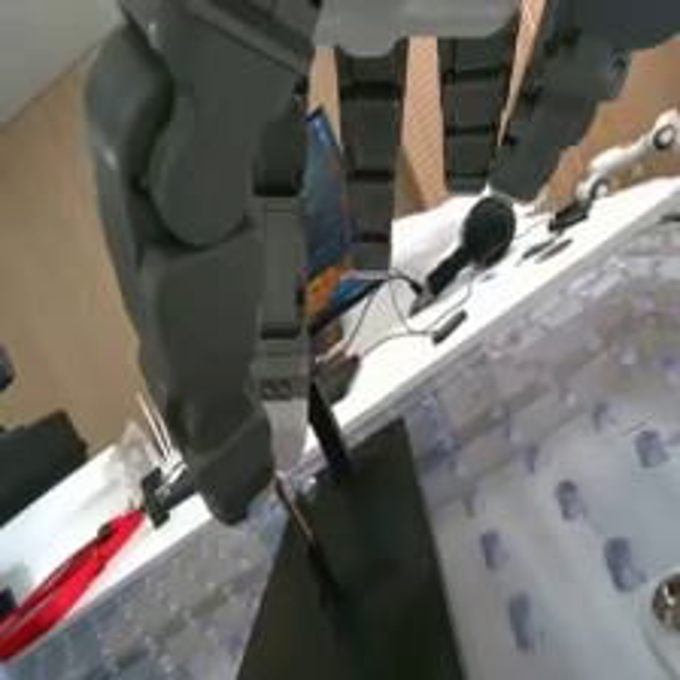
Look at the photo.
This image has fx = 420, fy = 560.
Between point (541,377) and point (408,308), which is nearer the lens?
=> point (541,377)
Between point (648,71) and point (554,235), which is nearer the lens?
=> point (554,235)
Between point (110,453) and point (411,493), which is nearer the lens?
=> point (411,493)
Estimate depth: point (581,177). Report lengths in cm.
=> 236.3
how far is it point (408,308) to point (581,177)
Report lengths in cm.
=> 187.9
